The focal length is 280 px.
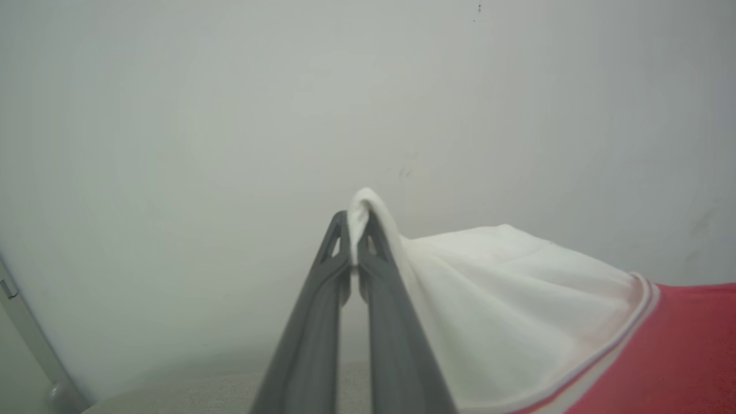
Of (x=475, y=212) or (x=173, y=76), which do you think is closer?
(x=173, y=76)

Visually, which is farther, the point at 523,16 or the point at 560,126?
the point at 560,126

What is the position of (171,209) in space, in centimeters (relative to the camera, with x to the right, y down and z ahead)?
(-32.0, 2.1, 45.7)

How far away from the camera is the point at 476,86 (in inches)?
17.24

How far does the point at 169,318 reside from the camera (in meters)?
0.520

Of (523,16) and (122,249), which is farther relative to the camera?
(122,249)

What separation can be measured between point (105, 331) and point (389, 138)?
0.650 meters

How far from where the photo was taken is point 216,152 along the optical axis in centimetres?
43.7

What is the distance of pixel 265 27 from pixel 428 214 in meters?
0.381

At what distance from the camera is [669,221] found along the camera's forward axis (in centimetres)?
54.0

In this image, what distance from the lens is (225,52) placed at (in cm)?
40.1

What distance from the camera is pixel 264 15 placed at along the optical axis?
391mm

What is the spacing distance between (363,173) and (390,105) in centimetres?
11.4

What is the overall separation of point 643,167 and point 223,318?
2.737 ft

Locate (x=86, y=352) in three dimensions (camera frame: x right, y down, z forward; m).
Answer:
(-0.554, 0.310, 0.525)

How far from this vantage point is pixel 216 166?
0.443 m

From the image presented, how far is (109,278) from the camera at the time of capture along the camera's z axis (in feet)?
1.598
